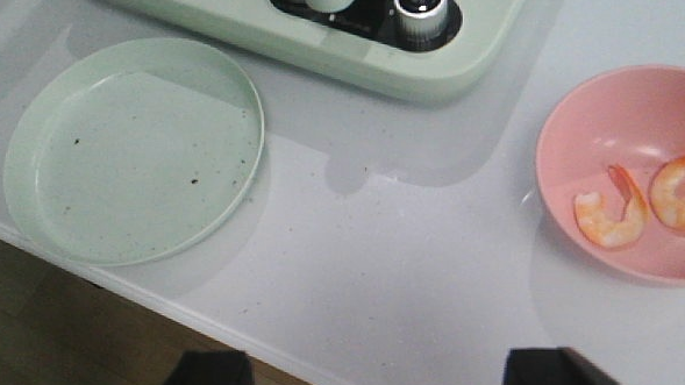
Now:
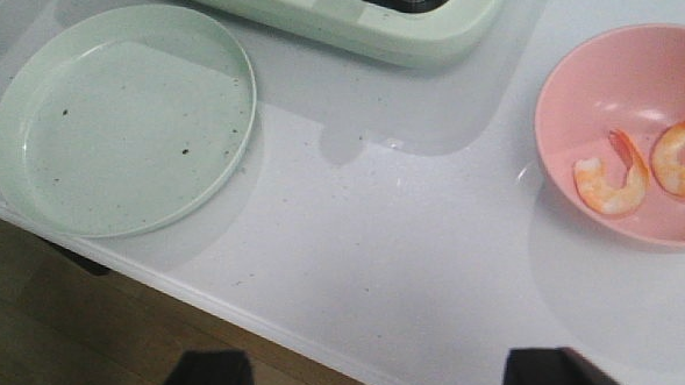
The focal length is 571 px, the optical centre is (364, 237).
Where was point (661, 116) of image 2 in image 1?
[659, 152]
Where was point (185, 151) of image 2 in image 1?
[194, 181]
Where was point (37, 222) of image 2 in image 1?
[50, 250]
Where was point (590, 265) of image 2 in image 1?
[589, 297]
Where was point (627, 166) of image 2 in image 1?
[626, 200]
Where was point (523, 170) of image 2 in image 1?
[524, 202]
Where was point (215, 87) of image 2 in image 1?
[224, 118]
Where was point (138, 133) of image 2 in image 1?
[149, 162]
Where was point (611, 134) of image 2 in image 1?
[610, 168]
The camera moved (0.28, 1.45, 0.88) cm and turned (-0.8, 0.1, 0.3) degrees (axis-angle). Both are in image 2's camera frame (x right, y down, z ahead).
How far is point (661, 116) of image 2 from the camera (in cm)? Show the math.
Match in image 1: (659, 152)
Lens distortion: small
With the camera's turn undone = (659, 152) rotated by (0.8, -0.1, -0.3) degrees = (658, 142)
Disparity in y = 142 - 116 = 26 px
Pixels from centre = 142 - 237 = -95 px
Depth = (focal length * move down - pixels from centre * move ahead) / disparity = (571 * 1.45 - (-95) * 0.88) / 26 = (827.95 - (-83.6)) / 26 = 911.55 / 26 = 35.1 cm
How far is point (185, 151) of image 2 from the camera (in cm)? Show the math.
Match in image 1: (194, 181)
Lens distortion: small
With the camera's turn undone = (194, 181) rotated by (0.8, -0.1, -0.3) degrees = (192, 174)
Disparity in y = 174 - 151 = 23 px
Pixels from centre = 174 - 237 = -63 px
Depth = (focal length * move down - pixels from centre * move ahead) / disparity = (571 * 1.45 - (-63) * 0.88) / 23 = (827.95 - (-55.44)) / 23 = 883.39 / 23 = 38.4 cm
